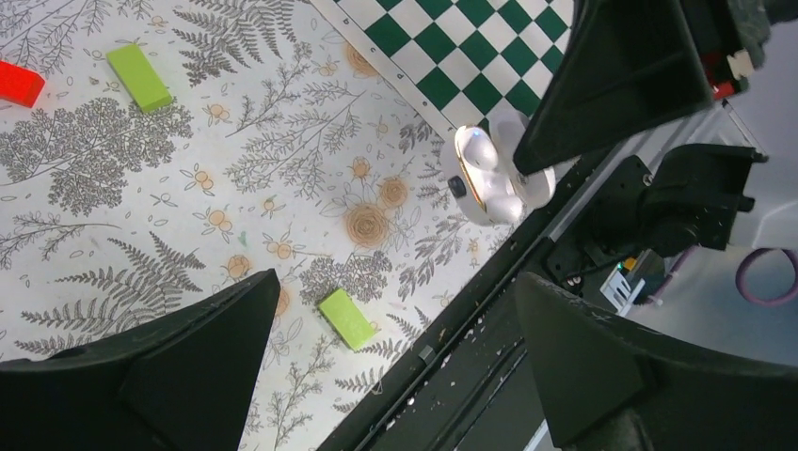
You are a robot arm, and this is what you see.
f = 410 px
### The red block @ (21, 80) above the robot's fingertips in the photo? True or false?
True.

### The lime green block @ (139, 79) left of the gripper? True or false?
true

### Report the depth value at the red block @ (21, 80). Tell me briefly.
Maybe 29 centimetres.

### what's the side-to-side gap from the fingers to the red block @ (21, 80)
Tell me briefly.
Estimate: 28 centimetres to the left.

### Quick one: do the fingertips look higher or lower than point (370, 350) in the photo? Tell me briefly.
The fingertips are higher in the photo.

